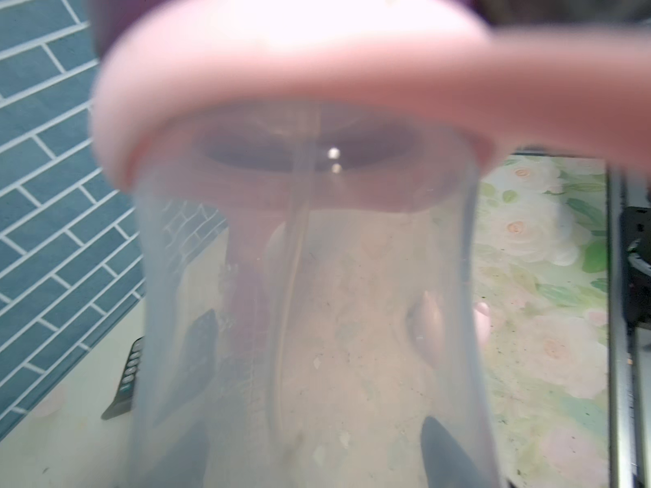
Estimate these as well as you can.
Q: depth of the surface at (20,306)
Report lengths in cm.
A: I'd estimate 41.2 centimetres.
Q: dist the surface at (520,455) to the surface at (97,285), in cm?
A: Roughly 68.7 centimetres in a straight line.
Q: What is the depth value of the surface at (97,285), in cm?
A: About 50.3 centimetres from the camera.
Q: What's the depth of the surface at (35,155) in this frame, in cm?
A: It's 40.5 centimetres away.
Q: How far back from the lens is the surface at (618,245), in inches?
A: That's 15.9 inches.
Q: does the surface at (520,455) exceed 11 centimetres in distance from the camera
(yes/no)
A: yes
